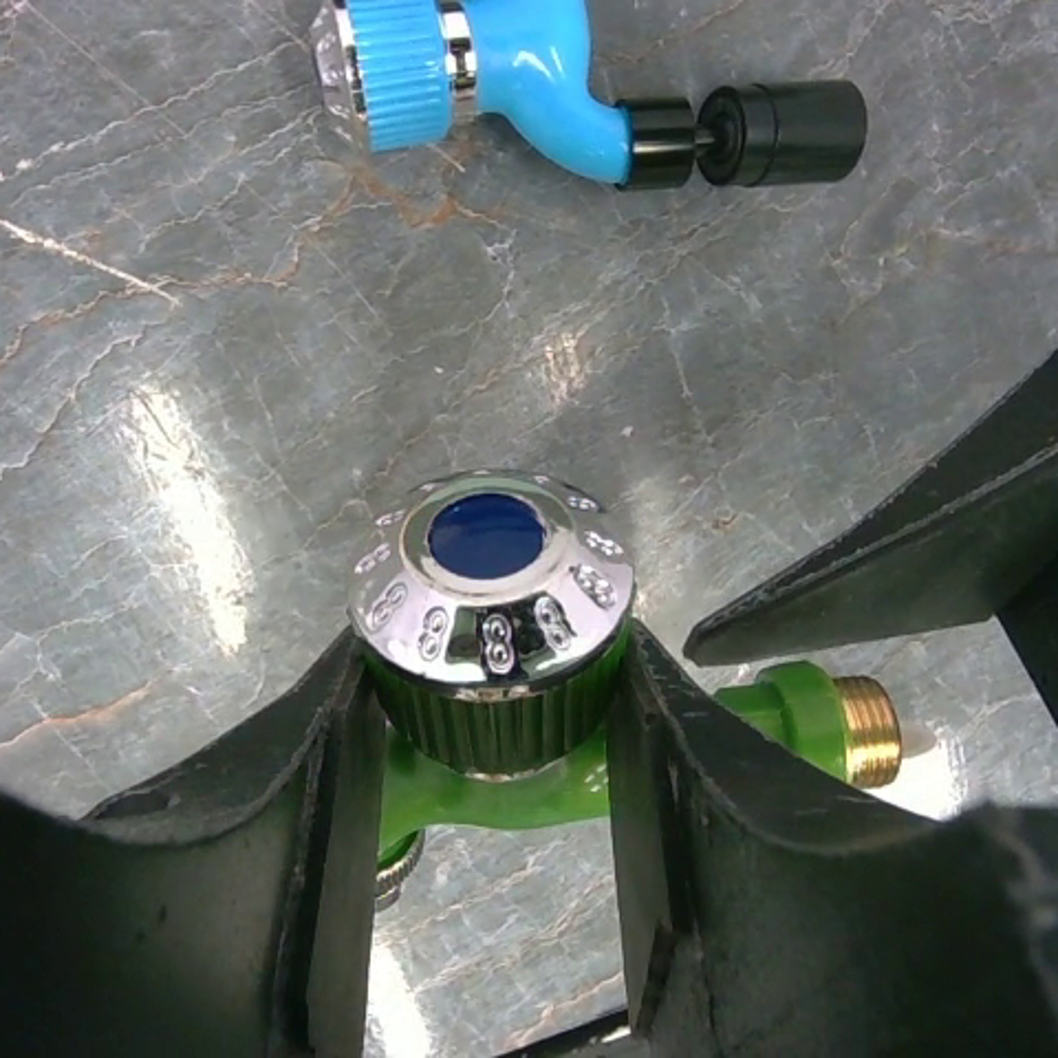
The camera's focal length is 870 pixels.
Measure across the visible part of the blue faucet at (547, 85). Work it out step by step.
Real size ≈ 14.9 cm
Edges: (315, 52), (865, 131)
Size in pixels = √((865 - 315)² + (131 - 52)²) = 556 px
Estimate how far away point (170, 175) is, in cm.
23.2
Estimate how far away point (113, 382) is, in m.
0.24
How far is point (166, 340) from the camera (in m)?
0.24
